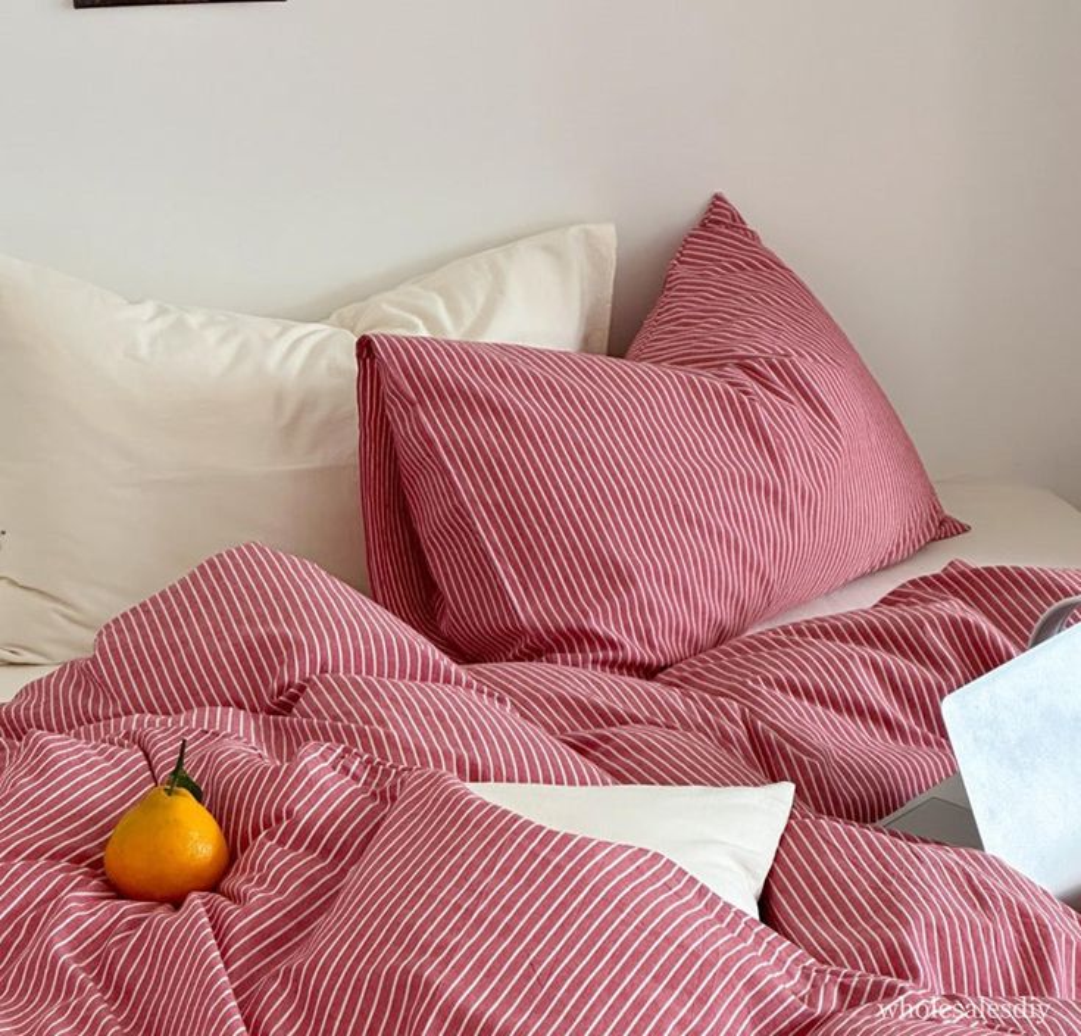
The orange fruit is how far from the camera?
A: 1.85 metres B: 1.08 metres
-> A: 1.85 metres
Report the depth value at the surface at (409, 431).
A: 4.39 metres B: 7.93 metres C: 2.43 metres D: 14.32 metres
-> C: 2.43 metres
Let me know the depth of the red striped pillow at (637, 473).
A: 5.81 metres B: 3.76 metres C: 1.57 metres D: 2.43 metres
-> D: 2.43 metres
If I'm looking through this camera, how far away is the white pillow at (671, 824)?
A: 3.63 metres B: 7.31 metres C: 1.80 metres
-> C: 1.80 metres
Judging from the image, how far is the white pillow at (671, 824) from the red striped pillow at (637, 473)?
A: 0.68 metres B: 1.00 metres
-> A: 0.68 metres
